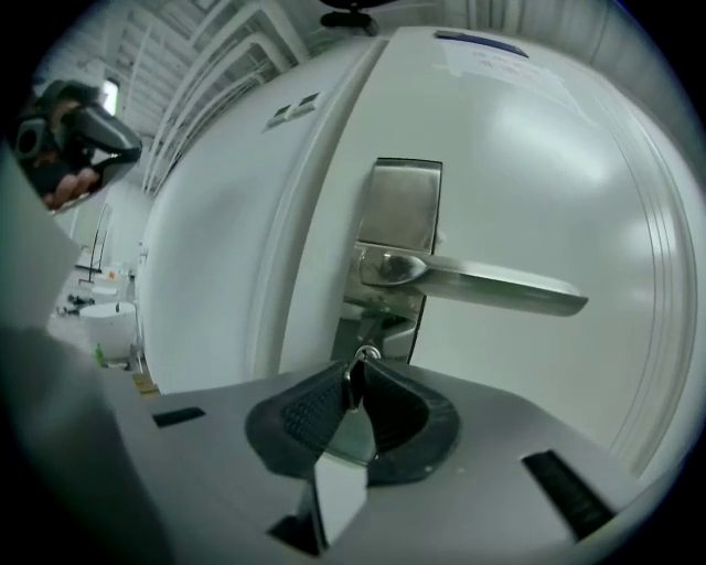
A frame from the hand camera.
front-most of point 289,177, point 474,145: Point 474,145.
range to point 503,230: 12.8 cm.
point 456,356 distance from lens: 13.8 cm.
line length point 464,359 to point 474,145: 23.7 cm.
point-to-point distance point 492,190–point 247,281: 40.0 cm.
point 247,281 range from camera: 29.3 cm.
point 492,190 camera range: 13.2 cm.
